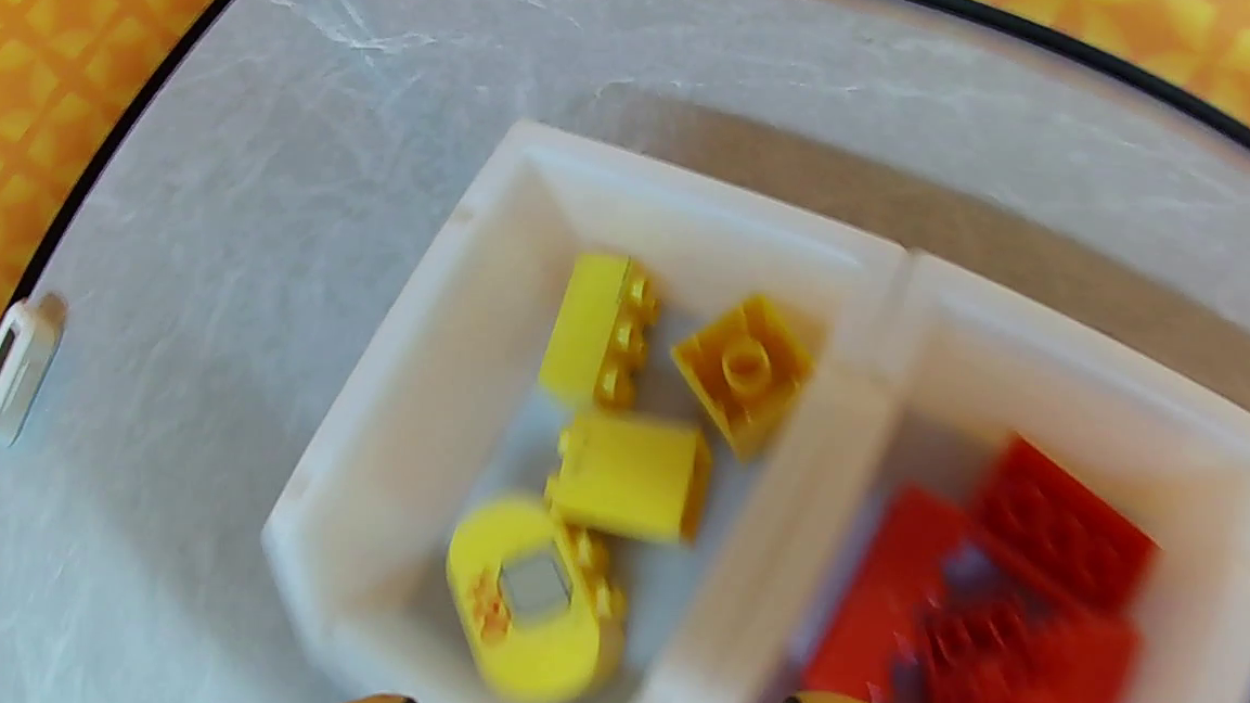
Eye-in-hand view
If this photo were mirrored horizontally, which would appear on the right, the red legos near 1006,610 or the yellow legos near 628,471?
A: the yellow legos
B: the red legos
A
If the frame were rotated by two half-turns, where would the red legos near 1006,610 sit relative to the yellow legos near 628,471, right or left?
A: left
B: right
B
